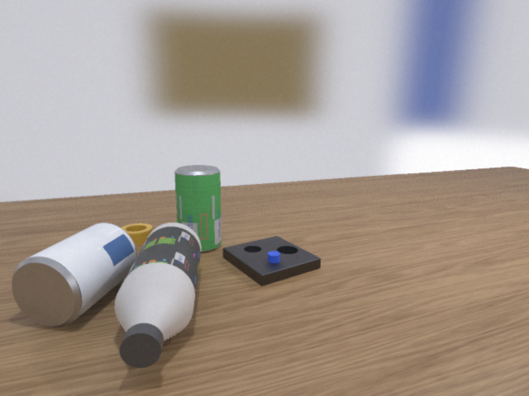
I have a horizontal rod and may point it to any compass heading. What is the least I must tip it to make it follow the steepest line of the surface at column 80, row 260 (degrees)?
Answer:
Approximately 42 degrees.
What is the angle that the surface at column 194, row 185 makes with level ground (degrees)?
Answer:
Approximately 90 degrees.
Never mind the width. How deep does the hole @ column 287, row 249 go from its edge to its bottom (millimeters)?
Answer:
Approximately 10 mm.
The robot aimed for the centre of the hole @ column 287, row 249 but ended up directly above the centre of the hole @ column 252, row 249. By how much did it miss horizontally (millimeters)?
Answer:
Approximately 49 mm.
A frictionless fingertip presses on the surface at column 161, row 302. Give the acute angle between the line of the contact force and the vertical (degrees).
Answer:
Approximately 41 degrees.
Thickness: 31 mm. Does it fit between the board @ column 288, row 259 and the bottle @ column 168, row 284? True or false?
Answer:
True.
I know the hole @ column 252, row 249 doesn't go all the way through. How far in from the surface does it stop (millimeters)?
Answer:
Approximately 6 mm.
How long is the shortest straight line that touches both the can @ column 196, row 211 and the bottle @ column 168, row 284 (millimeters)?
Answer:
Approximately 60 mm.
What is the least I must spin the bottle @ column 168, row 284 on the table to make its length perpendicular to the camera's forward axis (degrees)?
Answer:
Approximately 83 degrees.
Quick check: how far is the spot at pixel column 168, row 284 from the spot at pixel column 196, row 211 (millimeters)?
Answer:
Approximately 207 mm.
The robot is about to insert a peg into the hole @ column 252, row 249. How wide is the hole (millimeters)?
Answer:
Approximately 25 mm.
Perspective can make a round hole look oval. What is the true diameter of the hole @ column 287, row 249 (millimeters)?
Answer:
Approximately 31 mm.
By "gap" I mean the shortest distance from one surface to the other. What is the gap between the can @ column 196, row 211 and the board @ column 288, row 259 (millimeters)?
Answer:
Approximately 26 mm.
